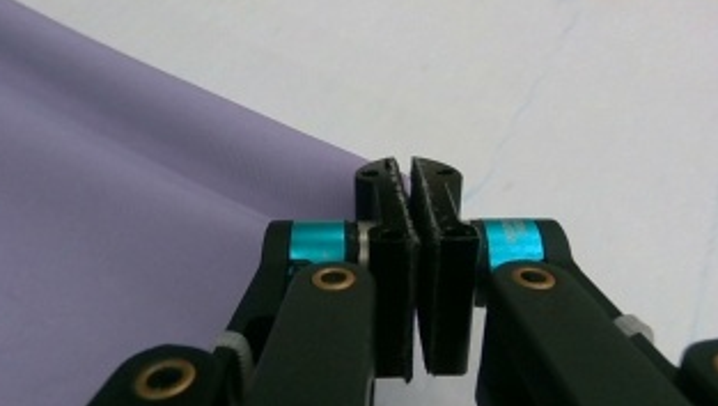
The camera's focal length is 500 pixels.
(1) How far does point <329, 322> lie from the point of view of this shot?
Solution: Roughly 6.5cm
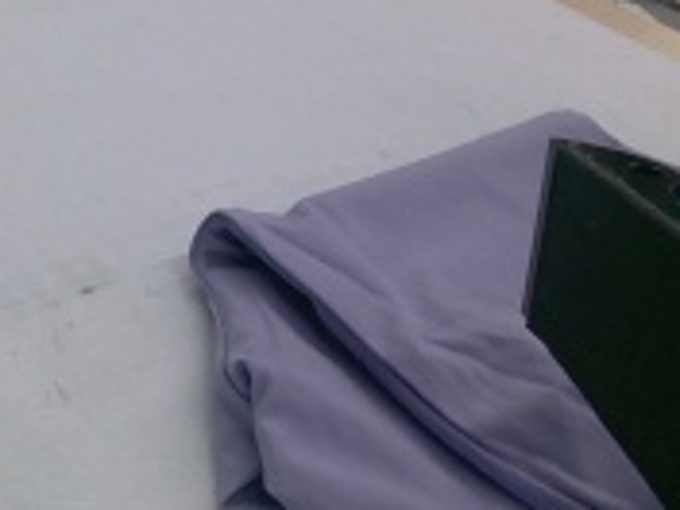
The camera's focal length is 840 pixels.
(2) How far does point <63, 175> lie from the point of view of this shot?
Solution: Roughly 28.6cm
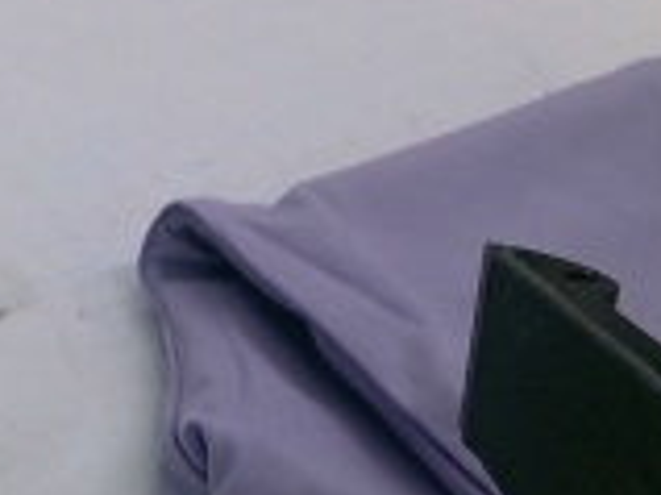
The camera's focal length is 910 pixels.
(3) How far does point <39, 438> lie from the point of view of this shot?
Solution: Roughly 16.8cm
